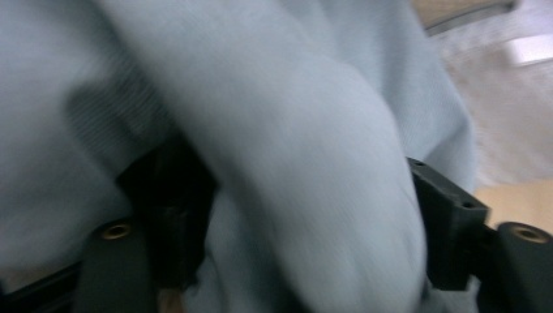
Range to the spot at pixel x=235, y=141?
About 2.7 inches.
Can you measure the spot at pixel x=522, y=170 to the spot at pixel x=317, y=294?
Somewhere around 5.7 inches.
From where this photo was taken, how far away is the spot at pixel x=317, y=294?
It's about 2.6 inches away.
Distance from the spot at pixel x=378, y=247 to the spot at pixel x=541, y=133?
roughly 5.8 inches
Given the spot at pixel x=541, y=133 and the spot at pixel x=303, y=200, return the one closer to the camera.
That would be the spot at pixel x=303, y=200.
